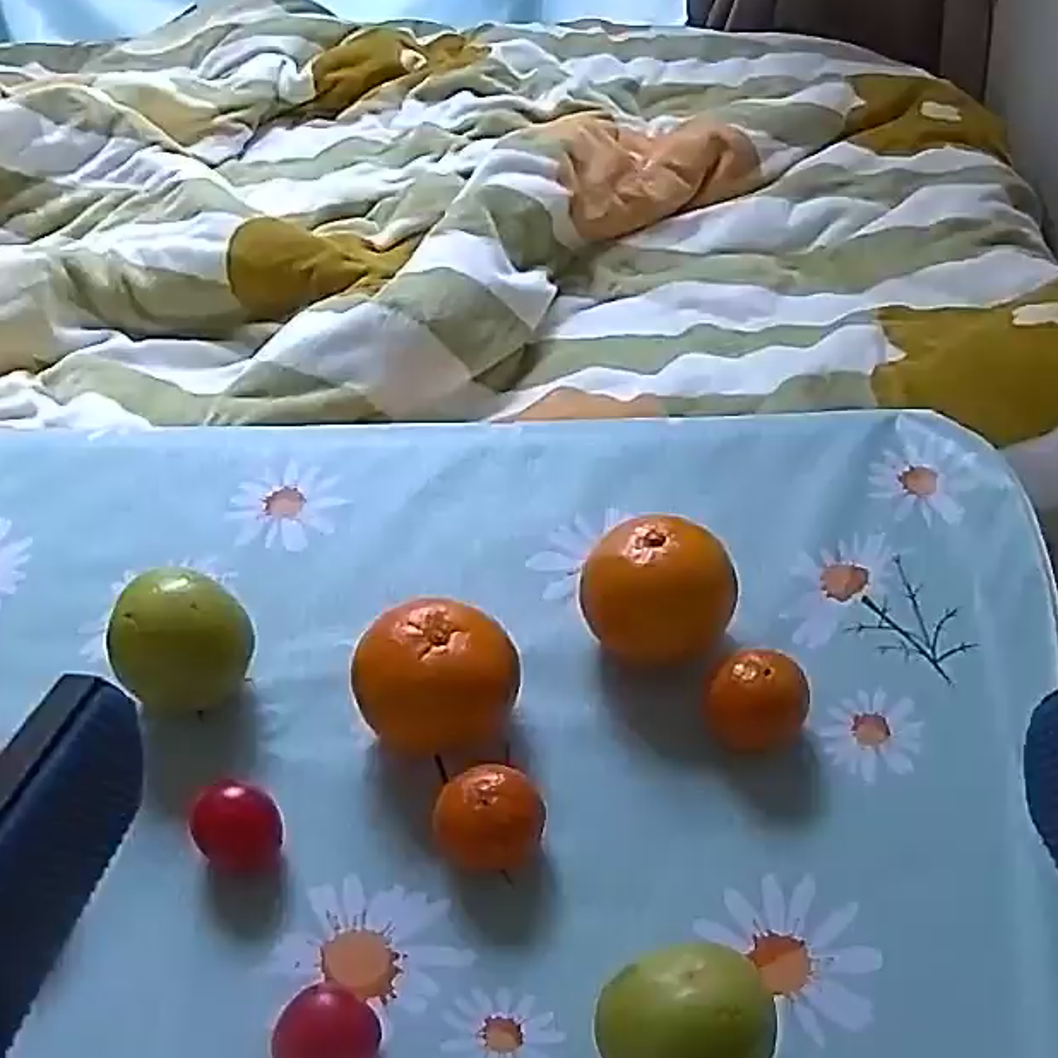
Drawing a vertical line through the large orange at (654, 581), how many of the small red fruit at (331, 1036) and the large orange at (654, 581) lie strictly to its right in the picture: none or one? none
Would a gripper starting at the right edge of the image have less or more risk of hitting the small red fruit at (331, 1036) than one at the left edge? less
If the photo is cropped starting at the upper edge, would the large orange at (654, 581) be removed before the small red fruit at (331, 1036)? yes
